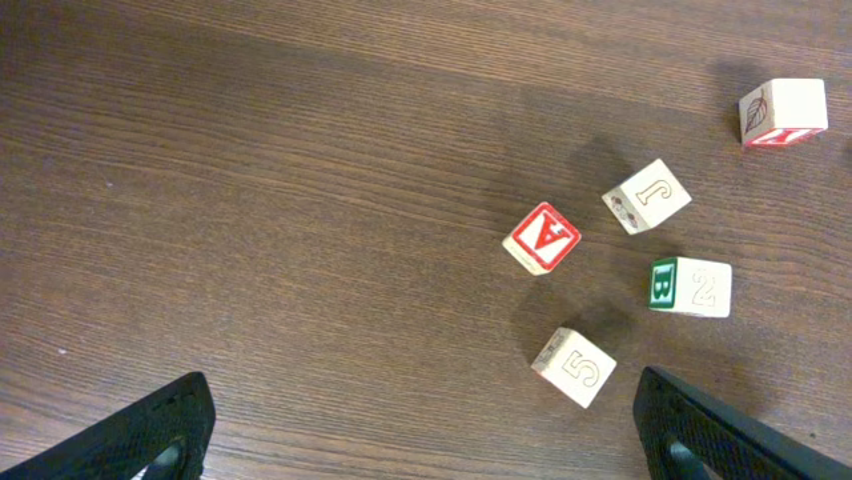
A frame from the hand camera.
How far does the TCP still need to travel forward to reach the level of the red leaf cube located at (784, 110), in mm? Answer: 192mm
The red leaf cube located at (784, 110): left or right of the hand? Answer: right
